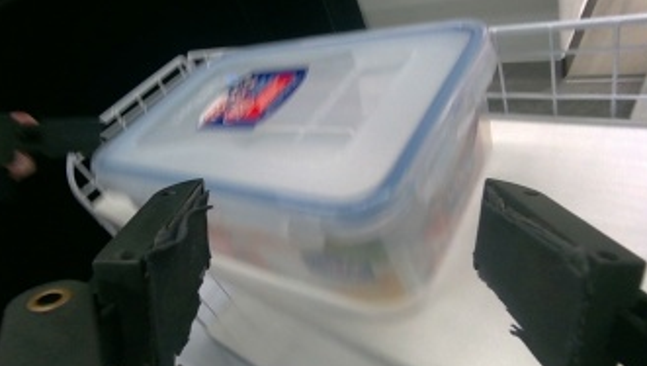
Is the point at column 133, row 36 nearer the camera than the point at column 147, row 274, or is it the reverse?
The point at column 147, row 274
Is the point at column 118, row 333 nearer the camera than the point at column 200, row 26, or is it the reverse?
The point at column 118, row 333
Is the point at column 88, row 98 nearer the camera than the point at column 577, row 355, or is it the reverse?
The point at column 577, row 355
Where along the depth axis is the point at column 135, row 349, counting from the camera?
About 71 mm
